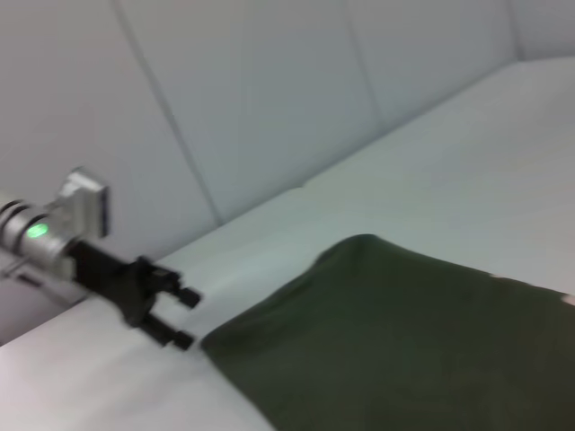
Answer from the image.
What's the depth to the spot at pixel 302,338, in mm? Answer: Maybe 522 millimetres.
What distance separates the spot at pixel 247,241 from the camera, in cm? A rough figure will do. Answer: Depth: 84 centimetres.
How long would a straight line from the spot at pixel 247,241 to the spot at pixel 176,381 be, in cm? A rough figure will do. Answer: Roughly 31 centimetres.
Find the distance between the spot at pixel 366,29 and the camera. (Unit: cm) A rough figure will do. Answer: Looks like 102 centimetres.
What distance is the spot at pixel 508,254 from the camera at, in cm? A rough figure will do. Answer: I'd say 53 centimetres.
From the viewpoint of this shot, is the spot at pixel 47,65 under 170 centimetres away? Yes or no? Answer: Yes
